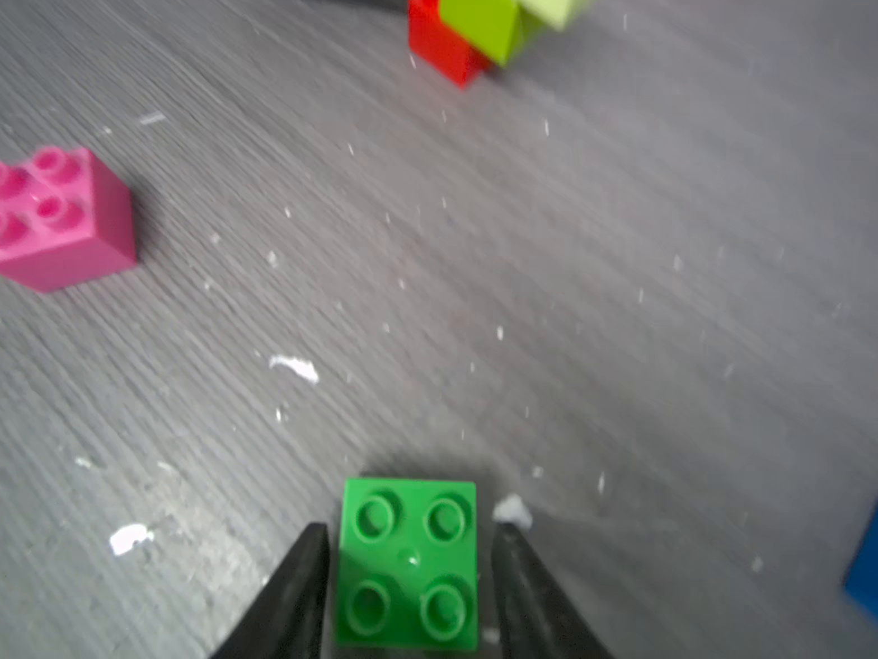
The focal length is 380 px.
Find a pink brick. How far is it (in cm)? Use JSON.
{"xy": [53, 221], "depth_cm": 10.5}
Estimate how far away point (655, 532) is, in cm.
10.4
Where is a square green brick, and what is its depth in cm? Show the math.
Position in the image: (407, 534)
Endpoints: (339, 561), (476, 567)
Apparent span = sqrt((476 - 339)^2 + (567 - 561)^2) = 137 px
Physical span: about 3.1 cm
Distance from the camera = focal length * physical span / apparent span = 380 * 3.1 / 137 = 8.6 cm
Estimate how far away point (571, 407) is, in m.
0.114
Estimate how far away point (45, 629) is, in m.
0.095
